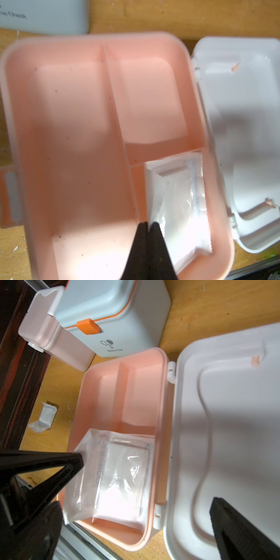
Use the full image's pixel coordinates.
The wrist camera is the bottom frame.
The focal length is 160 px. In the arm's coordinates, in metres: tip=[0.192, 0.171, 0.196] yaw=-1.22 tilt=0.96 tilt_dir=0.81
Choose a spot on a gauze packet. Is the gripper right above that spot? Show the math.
Gauze packet: at (116, 478)
Spot straight below the gripper: (177, 498)
Gap right in the picture ≈ -0.061 m
Gap up in the picture ≈ 0.018 m
Picture right, in the arm's axes = (cos(yaw), sin(yaw)) = (cos(-1.22), sin(-1.22)) = (0.344, -0.939)
Picture up, in the arm's axes = (-sin(yaw), cos(yaw)) = (0.939, 0.344)
Move = gap right × picture right + gap up × picture up = -0.061 × (0.344, -0.939) + 0.018 × (0.939, 0.344) = (-0.004, 0.063) m
Target = tip + move = (0.192, 0.171) + (-0.004, 0.063) = (0.188, 0.234) m
Distance to move = √((-0.004)² + 0.063²) = 0.063 m
Lined up (within 0.02 m)? 0.063 ≥ 0.02, so no
